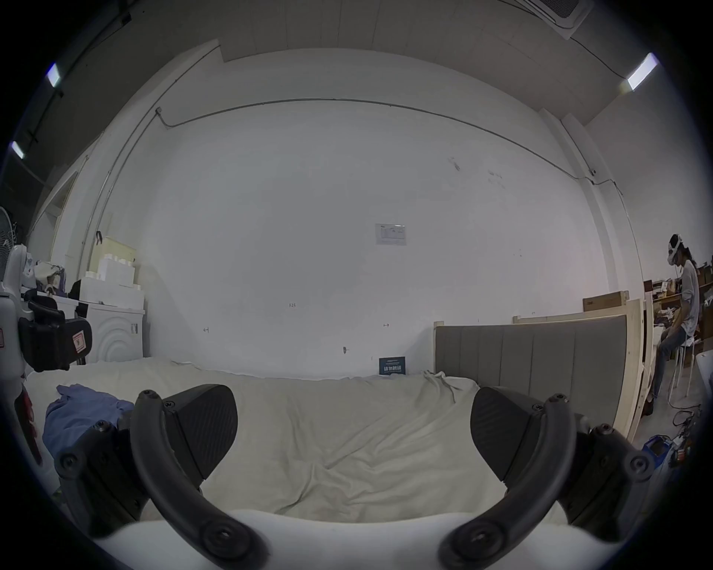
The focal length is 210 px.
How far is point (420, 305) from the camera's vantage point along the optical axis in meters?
1.406

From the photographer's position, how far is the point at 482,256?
154.5 cm

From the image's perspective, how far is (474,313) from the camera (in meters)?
1.443

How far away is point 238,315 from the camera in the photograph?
1258mm

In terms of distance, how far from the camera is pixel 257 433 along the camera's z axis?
0.470m

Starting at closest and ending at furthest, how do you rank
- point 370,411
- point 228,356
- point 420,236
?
1. point 370,411
2. point 228,356
3. point 420,236

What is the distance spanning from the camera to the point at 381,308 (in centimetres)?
137.4

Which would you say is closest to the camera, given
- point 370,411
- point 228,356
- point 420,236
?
point 370,411

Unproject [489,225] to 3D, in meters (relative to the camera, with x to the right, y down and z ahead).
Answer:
(1.199, -0.542, 1.617)

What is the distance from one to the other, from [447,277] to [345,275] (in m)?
0.749

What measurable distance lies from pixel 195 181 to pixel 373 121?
1803 mm

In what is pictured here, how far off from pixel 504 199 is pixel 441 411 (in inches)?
83.61

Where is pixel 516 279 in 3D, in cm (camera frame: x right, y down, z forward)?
(144.4, -5.1, 155.4)

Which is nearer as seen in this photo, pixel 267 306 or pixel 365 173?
pixel 267 306

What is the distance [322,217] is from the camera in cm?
144.3

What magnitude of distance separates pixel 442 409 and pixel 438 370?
58.9 cm

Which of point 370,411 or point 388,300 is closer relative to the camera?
point 370,411

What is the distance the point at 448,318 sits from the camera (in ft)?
4.634

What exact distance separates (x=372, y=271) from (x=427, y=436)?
107.7 centimetres

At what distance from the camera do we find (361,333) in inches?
52.37

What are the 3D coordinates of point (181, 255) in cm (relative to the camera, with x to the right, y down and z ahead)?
(-137.2, -23.1, 127.2)

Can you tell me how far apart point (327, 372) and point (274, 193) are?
1344mm

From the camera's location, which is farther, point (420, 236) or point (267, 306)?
point (420, 236)
